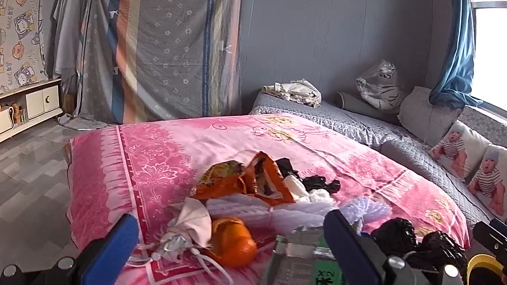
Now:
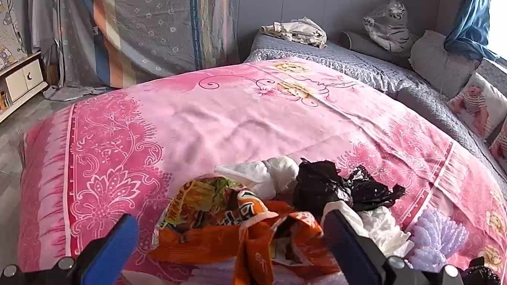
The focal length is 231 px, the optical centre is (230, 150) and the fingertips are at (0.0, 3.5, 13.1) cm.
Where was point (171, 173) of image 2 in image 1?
[196, 169]
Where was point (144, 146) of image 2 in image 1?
[178, 154]
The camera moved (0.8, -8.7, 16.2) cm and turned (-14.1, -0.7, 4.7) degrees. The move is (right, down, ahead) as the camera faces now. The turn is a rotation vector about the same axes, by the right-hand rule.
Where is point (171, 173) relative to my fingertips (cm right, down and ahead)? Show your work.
Match in image 1: (196, 169)
Lens distortion: small
Corrected for the turn = (196, 169) rotated by (14.1, 0.7, -4.7) degrees = (198, 114)
Shift in y = 114 - 173 = -59 px
Pixels from centre = 114 - 150 = -36 px
Depth = (focal length × move down - pixels from centre × move ahead) / shift = (231 × (-8.7) - (-36) × 16.2) / (-59) = (-2009.7 - (-583.2)) / (-59) = -1426.5 / (-59) = 24.2 cm
Right of the camera ≈ -6.4 cm
Down from the camera ≈ 2.5 cm
Offset = (right, down, depth) - fingertips = (-6.4, 2.5, 24.2) - (0.0, 3.5, 13.1) = (-6.4, -1.0, 11.1) cm
Between the fingers? no
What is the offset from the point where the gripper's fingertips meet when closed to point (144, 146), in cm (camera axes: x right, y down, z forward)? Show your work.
Match in image 1: (178, 154)
Lens distortion: small
Corrected for the turn = (178, 154) rotated by (14.1, 0.7, -4.7) degrees = (178, 101)
Shift in y = 101 - 146 = -45 px
Pixels from centre = 101 - 150 = -49 px
Depth = (focal length × move down - pixels from centre × move ahead) / shift = (231 × (-8.7) - (-49) × 16.2) / (-45) = (-2009.7 - (-793.8)) / (-45) = -1215.9 / (-45) = 27.0 cm
Right of the camera ≈ -10.7 cm
Down from the camera ≈ -0.5 cm
Offset = (right, down, depth) - fingertips = (-10.7, -0.5, 27.0) - (0.0, 3.5, 13.1) = (-10.7, -4.0, 13.9) cm
Between the fingers? no
